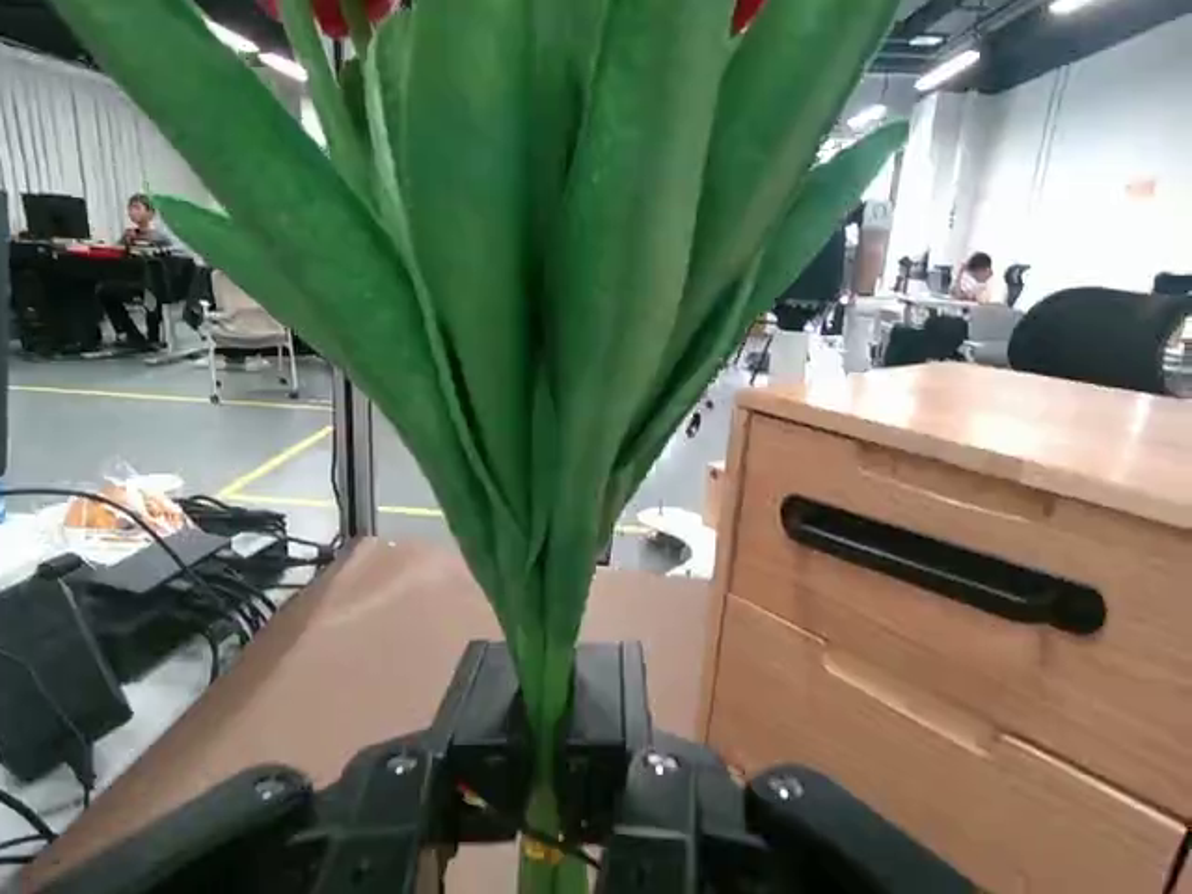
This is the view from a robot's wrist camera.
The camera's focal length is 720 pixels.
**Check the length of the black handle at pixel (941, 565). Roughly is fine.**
20 centimetres

